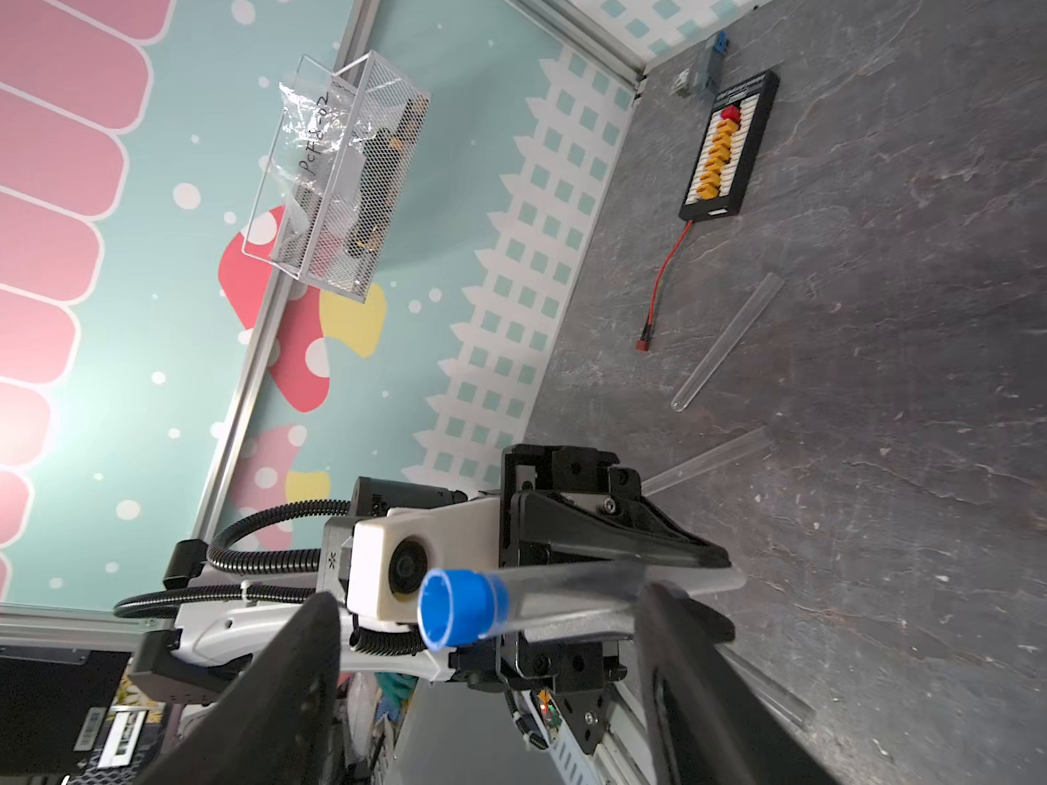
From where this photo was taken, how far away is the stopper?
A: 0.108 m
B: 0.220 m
A
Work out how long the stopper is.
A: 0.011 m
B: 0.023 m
B
